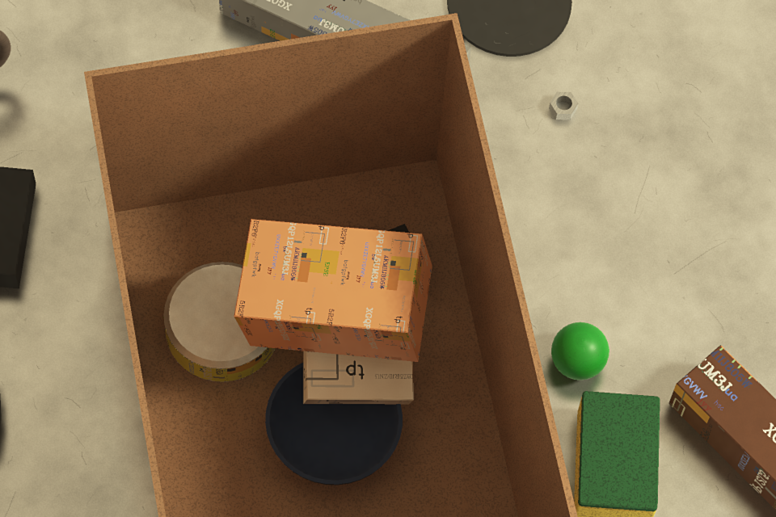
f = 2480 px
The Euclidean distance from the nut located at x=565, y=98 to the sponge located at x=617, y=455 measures 0.31 metres.
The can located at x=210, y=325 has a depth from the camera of 1.81 metres.
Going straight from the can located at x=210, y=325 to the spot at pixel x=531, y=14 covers 0.38 metres.
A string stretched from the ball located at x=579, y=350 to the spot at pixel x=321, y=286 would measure 0.22 metres.
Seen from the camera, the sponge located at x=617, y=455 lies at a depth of 1.78 metres.
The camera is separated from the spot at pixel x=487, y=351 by 1.81 metres.
